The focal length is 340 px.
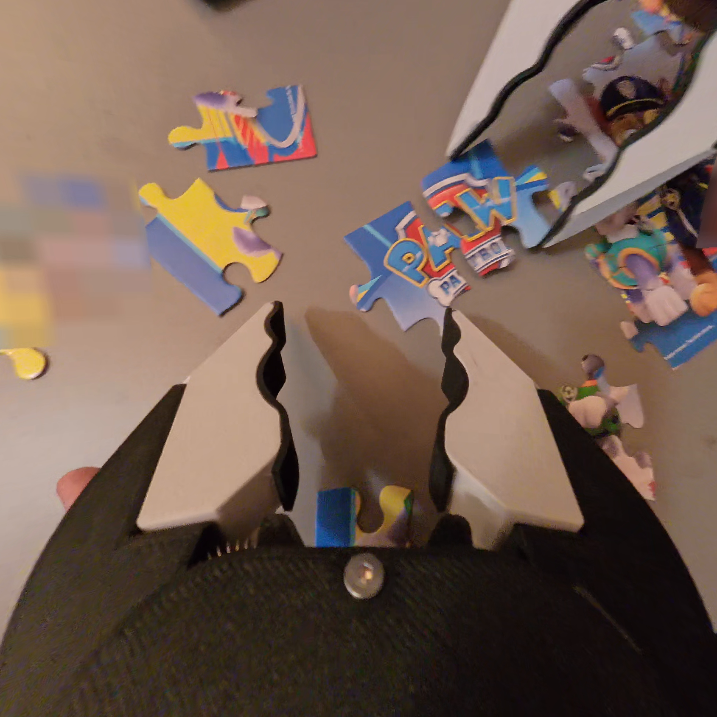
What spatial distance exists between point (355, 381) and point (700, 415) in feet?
0.599

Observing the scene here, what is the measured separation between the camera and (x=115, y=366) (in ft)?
0.520

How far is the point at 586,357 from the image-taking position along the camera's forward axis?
0.573ft

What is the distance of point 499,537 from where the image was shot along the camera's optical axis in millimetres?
66

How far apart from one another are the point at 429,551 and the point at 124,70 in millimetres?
257

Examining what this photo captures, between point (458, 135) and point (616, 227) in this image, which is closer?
point (458, 135)

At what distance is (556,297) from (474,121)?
9.7cm

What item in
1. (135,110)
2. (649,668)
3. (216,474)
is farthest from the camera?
(135,110)

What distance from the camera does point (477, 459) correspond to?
0.237 ft

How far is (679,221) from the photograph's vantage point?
18.8 centimetres

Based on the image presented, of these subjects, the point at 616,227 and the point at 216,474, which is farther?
the point at 616,227

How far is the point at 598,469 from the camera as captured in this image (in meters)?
0.069

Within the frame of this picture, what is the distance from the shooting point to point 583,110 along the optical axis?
0.638 ft

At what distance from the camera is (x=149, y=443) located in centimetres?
7.8

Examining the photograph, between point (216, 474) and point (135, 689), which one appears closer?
point (135, 689)

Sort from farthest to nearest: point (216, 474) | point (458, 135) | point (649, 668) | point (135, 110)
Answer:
1. point (135, 110)
2. point (458, 135)
3. point (216, 474)
4. point (649, 668)

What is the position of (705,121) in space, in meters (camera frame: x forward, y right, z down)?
(0.108, 0.119, -0.081)

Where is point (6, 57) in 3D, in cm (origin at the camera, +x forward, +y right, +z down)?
(17.3, -17.8, -15.4)

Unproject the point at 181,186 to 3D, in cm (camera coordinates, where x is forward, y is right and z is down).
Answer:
(17.2, -8.9, -8.8)

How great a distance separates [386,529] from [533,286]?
143 millimetres

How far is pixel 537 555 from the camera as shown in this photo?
5.7 cm

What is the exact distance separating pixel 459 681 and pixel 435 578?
1.1 centimetres

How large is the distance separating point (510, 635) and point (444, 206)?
169mm
